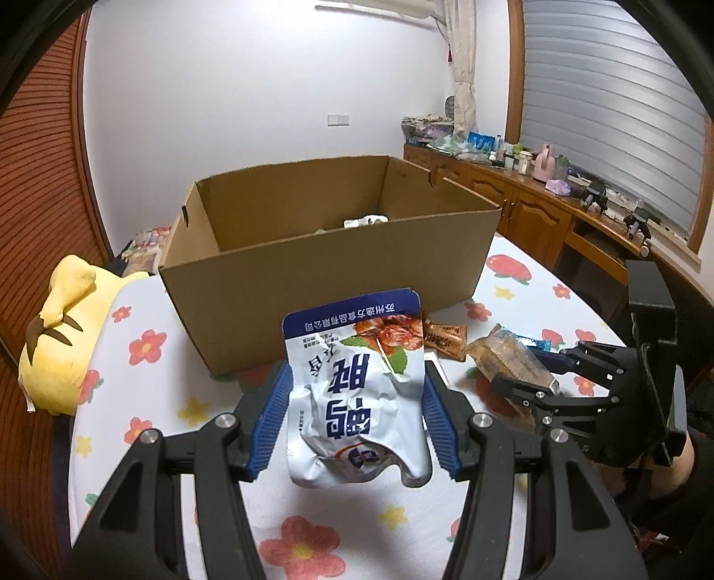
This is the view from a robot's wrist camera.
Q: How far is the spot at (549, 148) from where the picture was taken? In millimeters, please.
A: 1065
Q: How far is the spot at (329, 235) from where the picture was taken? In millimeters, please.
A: 176
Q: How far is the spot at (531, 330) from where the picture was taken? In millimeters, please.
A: 282
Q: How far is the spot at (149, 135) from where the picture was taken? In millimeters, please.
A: 1144
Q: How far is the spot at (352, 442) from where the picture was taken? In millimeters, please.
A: 97
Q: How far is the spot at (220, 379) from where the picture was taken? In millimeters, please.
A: 217
